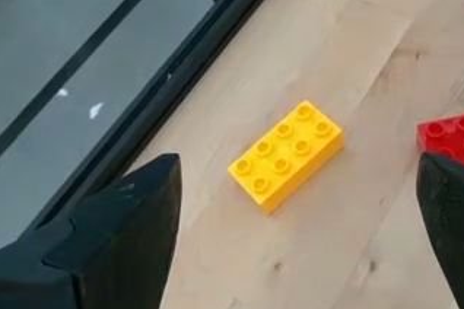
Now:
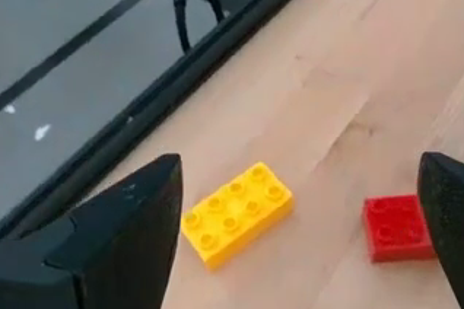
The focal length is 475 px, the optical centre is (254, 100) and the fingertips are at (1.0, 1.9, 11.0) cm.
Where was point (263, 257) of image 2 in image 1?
[318, 195]
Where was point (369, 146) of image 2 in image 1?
[417, 71]
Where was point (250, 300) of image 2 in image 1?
[309, 240]
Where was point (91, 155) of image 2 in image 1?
[135, 116]
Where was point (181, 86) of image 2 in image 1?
[216, 36]
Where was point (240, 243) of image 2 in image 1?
[293, 183]
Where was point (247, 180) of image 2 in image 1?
[293, 120]
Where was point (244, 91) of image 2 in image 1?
[280, 32]
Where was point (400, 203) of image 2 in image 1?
[457, 123]
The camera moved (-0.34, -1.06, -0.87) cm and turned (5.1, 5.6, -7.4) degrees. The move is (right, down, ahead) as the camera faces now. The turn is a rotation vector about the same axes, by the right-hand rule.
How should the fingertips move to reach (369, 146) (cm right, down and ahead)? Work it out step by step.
Match in image 1: (417, 71)
Lens distortion: small
Corrected for the turn = (417, 71) rotated by (-5.1, -5.6, 7.4) degrees = (366, 131)
Shift in y = 131 − 146 = -15 px
Pixels from centre = 131 − 100 = 31 px
Depth = (focal length × move down − pixels from centre × move ahead) / shift = (475 × (-1.06) − 31 × (-0.87)) / (-15) = (-503.5 − (-26.97)) / (-15) = -476.53 / (-15) = 31.8 cm
Right of the camera = (x − centre x) × depth / focal length = (369 − 254) × 31.8 / 475 = 7.7 cm
Down from the camera = (y − centre y) × depth / focal length = (146 − 100) × 31.8 / 475 = 3.1 cm
Offset = (right, down, depth) − fingertips = (7.7, 3.1, 31.8) − (1.0, 1.9, 11.0) = (6.7, 1.2, 20.8) cm
Would the fingertips close on that exact spot? no
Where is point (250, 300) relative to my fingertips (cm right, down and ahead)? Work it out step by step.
Match in image 1: (309, 240)
Lens distortion: small, but the parallax is too slight for a reliable depth
Depth ≈ 26.3 cm
Right of the camera = (x − centre x) × depth / focal length = (250 − 254) × 26.3 / 475 = -0.2 cm
Down from the camera = (y − centre y) × depth / focal length = (300 − 100) × 26.3 / 475 = 11.1 cm
Offset = (right, down, depth) − fingertips = (-0.2, 11.1, 26.3) − (1.0, 1.9, 11.0) = (-1.2, 9.2, 15.3) cm
Would the fingertips close on that exact spot? no
